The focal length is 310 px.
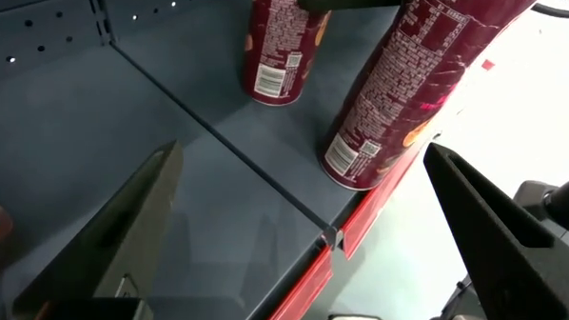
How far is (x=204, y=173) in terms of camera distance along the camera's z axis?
0.841ft

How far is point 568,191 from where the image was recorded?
510 millimetres

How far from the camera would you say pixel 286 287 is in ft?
0.731

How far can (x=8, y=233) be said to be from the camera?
201mm

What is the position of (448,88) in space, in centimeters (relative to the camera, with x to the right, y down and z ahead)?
(10.2, -4.4, 19.6)

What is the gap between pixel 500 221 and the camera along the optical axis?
8.6cm

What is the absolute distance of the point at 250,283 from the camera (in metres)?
0.214

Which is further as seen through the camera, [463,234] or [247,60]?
[247,60]

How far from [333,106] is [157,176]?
0.262 meters

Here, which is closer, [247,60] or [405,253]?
[247,60]

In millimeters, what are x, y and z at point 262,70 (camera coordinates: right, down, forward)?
(-21, -82, 292)

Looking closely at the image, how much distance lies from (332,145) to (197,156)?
0.115m

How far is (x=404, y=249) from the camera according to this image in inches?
48.70

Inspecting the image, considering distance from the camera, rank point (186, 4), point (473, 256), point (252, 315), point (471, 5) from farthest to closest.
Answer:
point (186, 4), point (252, 315), point (471, 5), point (473, 256)

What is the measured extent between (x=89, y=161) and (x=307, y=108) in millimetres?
201

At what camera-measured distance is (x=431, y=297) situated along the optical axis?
3.689 ft

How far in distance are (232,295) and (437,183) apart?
0.152m

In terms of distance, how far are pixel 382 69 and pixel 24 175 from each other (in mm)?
262

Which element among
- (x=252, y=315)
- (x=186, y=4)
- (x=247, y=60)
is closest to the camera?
(x=252, y=315)

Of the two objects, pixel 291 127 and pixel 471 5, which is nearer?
pixel 471 5

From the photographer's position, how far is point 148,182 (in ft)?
0.313

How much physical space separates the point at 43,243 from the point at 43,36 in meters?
0.184

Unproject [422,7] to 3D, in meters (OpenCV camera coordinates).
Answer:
(0.075, -0.082, 0.171)
